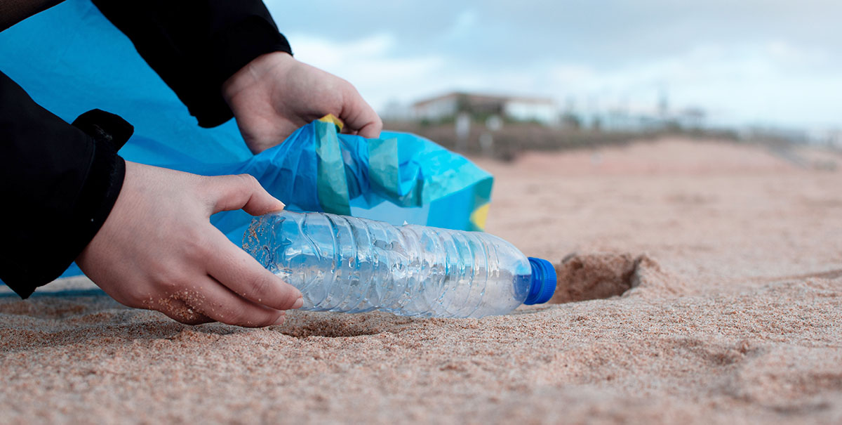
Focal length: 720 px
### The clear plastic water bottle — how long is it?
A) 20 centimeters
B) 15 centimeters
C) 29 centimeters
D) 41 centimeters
A)

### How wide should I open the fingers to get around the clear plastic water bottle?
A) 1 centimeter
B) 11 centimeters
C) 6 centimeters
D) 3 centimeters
C)

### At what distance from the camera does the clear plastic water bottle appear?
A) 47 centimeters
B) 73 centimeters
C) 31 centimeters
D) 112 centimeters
A)

